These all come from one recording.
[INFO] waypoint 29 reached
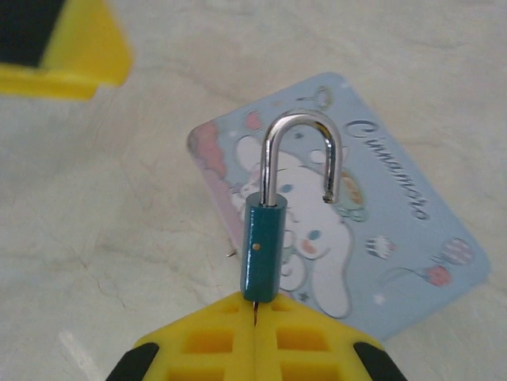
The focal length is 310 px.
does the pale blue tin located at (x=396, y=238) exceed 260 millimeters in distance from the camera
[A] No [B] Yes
[A]
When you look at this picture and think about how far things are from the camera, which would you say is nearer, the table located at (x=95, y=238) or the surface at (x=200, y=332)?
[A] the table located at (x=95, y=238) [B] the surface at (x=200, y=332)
[B]
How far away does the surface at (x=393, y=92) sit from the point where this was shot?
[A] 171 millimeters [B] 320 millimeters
[B]
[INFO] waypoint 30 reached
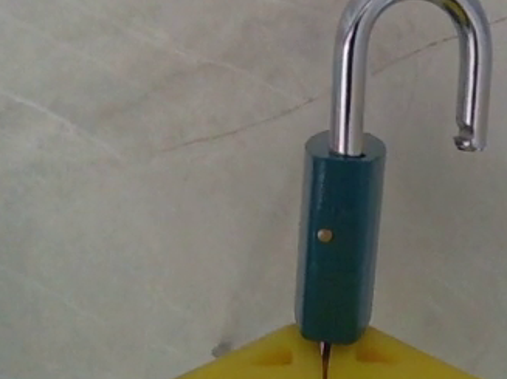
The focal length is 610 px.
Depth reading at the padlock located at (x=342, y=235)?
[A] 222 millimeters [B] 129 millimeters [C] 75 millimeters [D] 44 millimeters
[C]
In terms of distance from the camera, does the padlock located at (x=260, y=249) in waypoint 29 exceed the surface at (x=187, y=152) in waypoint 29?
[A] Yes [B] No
[B]
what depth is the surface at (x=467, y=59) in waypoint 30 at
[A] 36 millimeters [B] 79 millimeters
[B]
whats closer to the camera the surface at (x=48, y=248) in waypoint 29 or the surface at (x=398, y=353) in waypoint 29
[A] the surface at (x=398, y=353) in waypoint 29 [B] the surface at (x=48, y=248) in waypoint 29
[A]
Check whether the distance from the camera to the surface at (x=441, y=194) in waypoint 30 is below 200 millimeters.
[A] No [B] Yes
[B]
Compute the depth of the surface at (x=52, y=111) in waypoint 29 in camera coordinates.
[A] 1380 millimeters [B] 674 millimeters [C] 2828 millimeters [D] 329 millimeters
[D]
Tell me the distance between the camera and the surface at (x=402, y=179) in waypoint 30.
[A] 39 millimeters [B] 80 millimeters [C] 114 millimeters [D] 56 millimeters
[C]
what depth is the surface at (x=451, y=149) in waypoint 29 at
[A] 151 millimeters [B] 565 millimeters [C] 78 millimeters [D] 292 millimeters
[D]
